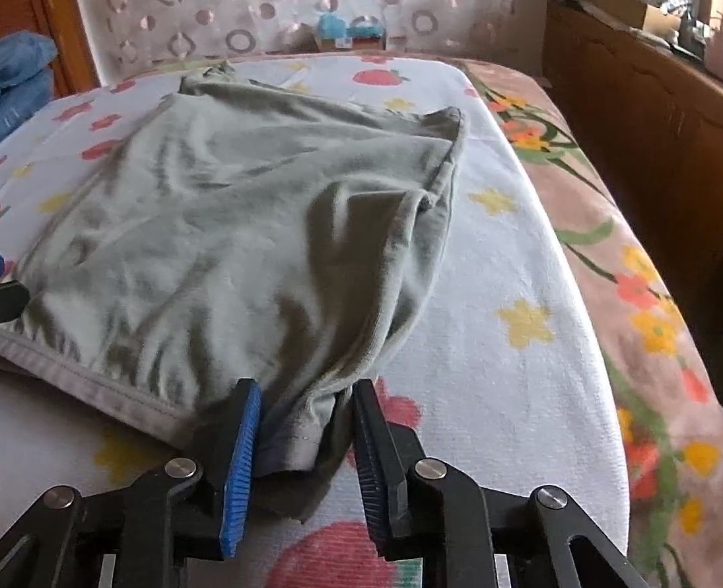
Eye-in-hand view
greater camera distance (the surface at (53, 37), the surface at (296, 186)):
surface at (53, 37)
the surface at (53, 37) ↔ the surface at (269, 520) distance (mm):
1538
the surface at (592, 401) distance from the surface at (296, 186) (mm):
165
